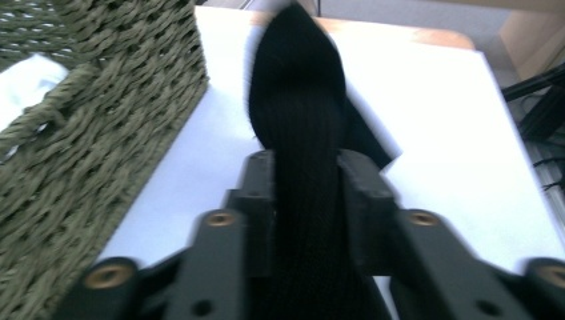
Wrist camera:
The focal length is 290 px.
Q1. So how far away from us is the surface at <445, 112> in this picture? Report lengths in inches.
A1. Somewhere near 8.1 in.

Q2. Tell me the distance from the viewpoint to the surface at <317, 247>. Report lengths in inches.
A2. Roughly 3.5 in from the viewpoint.

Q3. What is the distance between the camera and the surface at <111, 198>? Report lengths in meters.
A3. About 0.140 m.

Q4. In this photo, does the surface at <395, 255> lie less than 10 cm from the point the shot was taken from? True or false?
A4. True.

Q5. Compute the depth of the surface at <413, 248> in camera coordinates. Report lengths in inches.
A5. Estimated at 2.4 in.

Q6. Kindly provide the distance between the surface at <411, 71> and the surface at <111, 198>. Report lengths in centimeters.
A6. 23.2 cm

